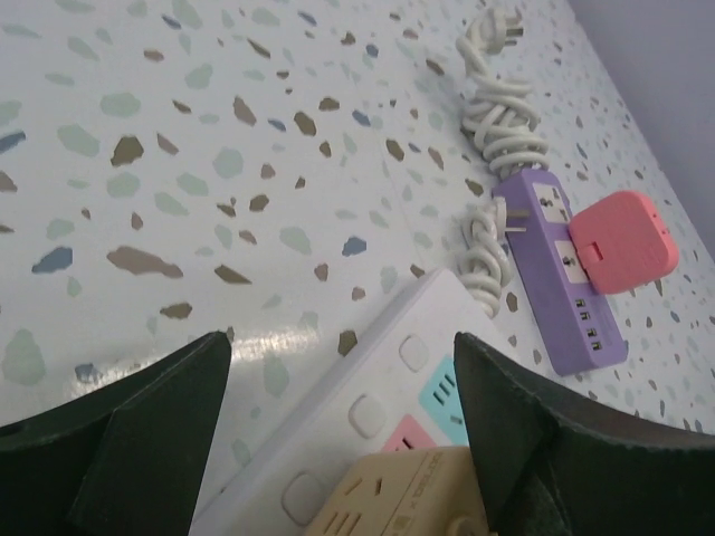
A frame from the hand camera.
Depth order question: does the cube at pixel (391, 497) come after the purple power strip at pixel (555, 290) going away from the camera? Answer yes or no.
no

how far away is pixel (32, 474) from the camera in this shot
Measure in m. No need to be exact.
0.06 m or so.

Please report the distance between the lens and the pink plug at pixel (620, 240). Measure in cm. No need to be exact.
Somewhere near 30 cm.

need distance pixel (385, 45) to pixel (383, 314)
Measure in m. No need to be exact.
~0.25 m

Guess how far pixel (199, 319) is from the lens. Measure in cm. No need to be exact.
Around 20 cm.

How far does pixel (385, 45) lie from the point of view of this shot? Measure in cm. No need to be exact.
It's about 37 cm away.

